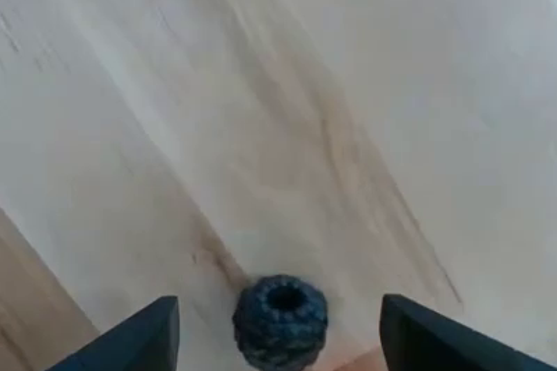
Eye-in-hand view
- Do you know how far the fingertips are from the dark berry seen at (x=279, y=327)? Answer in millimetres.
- Approximately 3 mm.
